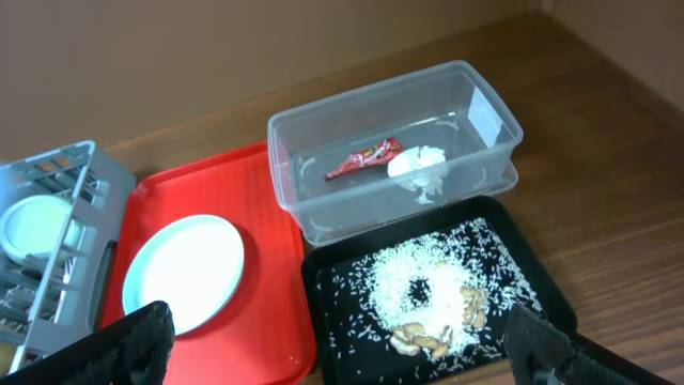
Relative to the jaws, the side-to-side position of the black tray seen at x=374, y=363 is 3.9 centimetres right.
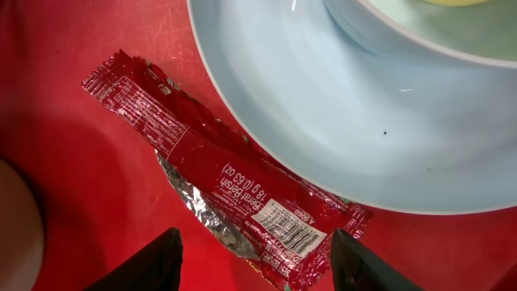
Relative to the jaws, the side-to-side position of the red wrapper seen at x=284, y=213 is 1.2 centimetres right.
